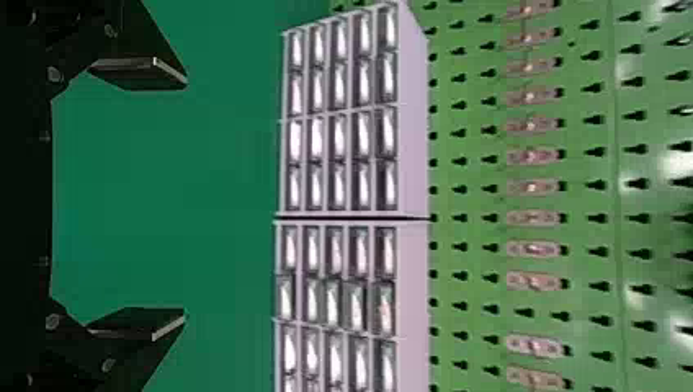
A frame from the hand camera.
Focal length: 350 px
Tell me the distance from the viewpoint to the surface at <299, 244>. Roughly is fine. It's about 54 cm away.
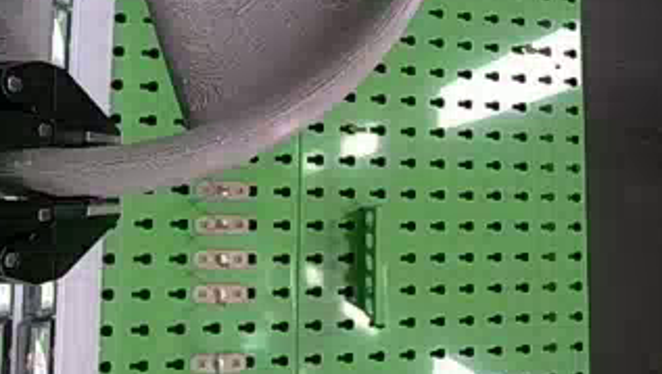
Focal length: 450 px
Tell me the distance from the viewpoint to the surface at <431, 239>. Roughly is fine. It's about 70 cm away.
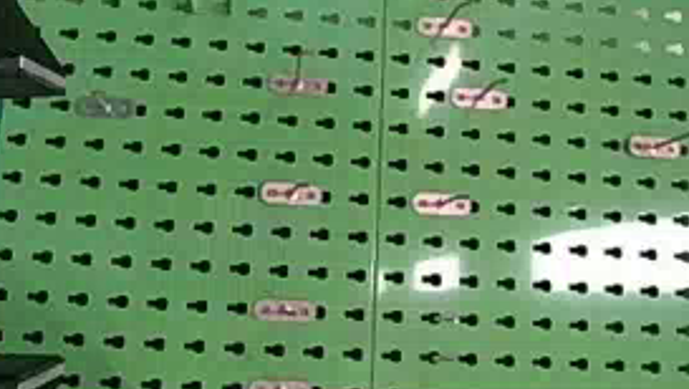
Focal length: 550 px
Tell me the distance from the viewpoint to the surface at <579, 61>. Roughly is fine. It's about 77 cm away.
